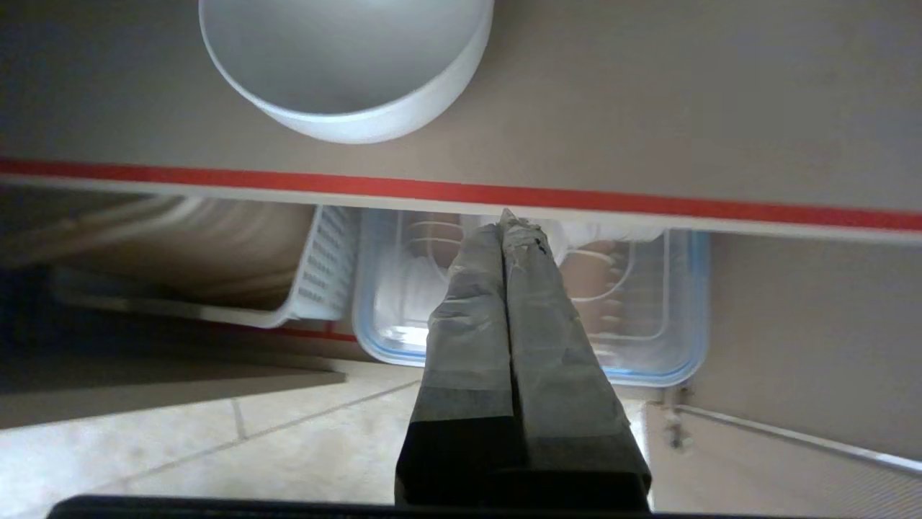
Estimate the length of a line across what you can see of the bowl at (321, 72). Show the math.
Real span ≈ 9.7 cm
Edges: (220, 72), (474, 72)
Apparent span = 474 - 220 = 254 px
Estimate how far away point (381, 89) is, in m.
0.232
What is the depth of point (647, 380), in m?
0.382
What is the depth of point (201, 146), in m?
0.240
